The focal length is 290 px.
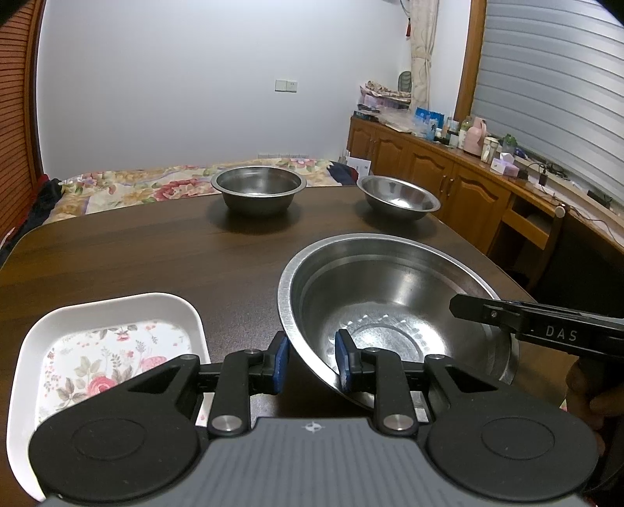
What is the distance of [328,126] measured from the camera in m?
2.11

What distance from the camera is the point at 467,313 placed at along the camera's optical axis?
18.0cm

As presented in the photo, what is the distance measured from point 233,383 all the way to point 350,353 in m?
0.05

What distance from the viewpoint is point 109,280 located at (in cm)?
23.6

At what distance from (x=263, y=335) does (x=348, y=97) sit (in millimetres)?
2319

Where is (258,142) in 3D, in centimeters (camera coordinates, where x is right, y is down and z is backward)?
(-42.1, -95.6, -199.6)

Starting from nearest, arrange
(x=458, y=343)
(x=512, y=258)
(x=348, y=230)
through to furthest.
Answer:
1. (x=458, y=343)
2. (x=348, y=230)
3. (x=512, y=258)

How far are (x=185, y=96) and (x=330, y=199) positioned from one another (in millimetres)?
1795

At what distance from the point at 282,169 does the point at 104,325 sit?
0.33 meters

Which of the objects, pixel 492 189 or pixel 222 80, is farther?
pixel 222 80

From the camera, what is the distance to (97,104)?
4.265 feet

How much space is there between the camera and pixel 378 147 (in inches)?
74.13

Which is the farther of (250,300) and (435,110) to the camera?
(435,110)

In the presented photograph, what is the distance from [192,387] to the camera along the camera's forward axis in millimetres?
83

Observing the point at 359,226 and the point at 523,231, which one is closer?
the point at 359,226

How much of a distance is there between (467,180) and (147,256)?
1427 mm

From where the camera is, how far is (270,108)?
1871mm

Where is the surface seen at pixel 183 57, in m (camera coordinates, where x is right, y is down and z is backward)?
(-0.874, -1.416, -1.387)

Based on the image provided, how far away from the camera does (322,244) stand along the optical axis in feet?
0.70

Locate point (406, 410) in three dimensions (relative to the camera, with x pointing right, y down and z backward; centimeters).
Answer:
(2.3, 3.5, -6.5)

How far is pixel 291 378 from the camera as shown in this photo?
0.604ft

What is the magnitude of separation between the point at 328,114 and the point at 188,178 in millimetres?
1388

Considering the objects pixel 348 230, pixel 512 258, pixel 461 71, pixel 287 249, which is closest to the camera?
pixel 287 249
